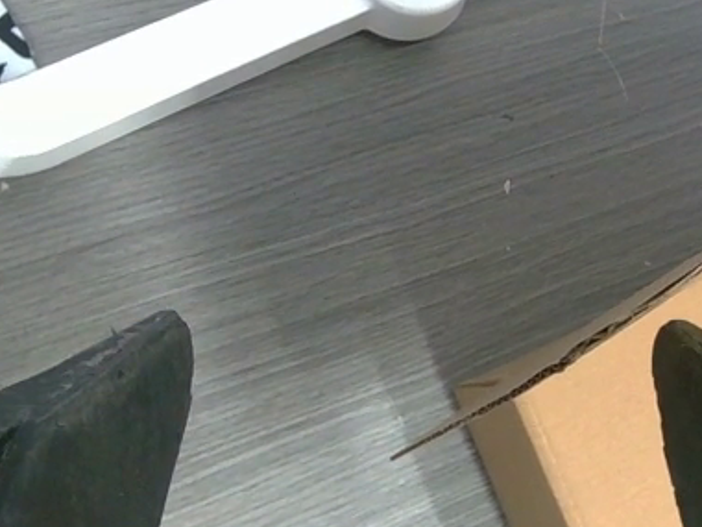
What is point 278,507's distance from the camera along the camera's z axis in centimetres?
30.9

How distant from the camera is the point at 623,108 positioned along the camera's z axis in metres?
0.37

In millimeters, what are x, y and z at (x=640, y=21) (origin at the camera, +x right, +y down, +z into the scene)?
(144, -120, 379)

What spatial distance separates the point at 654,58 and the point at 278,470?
0.26 m

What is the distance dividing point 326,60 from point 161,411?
23.6 cm

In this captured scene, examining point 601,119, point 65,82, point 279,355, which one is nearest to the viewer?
point 65,82

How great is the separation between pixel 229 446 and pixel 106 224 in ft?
0.32

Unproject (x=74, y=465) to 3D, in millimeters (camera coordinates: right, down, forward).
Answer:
(-34, 25, 105)

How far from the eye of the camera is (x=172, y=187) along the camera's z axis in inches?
12.65

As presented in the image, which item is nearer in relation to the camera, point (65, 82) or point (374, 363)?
point (65, 82)

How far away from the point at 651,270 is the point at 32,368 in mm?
261

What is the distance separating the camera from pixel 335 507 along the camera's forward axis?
313mm

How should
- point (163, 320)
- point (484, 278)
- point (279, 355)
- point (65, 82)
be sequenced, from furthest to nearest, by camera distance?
point (484, 278) > point (279, 355) > point (65, 82) > point (163, 320)

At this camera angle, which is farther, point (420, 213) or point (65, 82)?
point (420, 213)

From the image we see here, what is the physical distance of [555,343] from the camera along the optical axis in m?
0.34

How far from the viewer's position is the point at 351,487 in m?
0.32

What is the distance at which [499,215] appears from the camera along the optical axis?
1.139 ft

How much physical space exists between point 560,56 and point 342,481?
0.706ft

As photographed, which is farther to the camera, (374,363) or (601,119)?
(601,119)

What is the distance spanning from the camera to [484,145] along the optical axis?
1.152ft

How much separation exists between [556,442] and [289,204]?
150 mm

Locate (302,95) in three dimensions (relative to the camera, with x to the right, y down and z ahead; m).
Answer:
(-0.020, -0.071, 0.339)

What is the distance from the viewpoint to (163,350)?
0.14m
